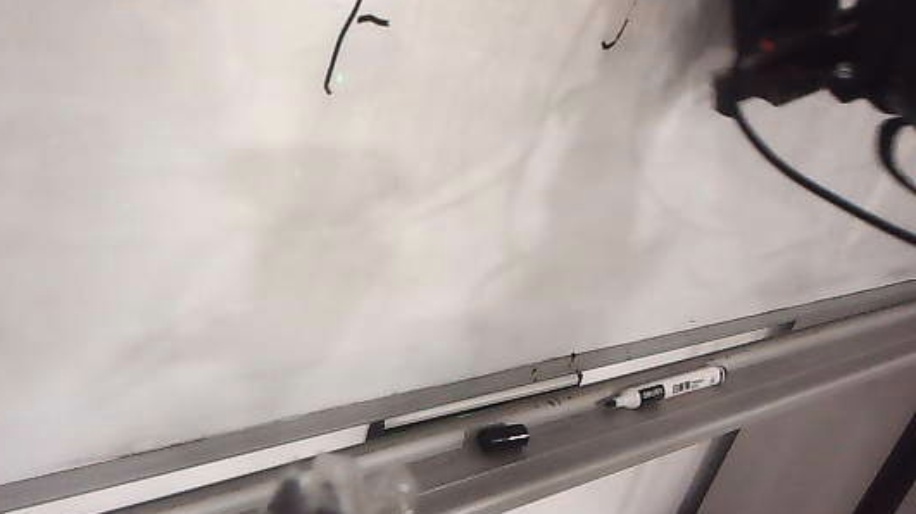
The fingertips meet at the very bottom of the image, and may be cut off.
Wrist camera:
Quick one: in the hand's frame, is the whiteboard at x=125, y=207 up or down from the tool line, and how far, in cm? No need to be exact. 9 cm down
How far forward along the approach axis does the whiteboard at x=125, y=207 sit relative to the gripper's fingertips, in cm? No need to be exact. 22 cm
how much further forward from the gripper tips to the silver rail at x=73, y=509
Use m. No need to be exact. 0.21 m
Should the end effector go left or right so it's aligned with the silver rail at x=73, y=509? left
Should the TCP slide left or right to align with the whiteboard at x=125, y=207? left
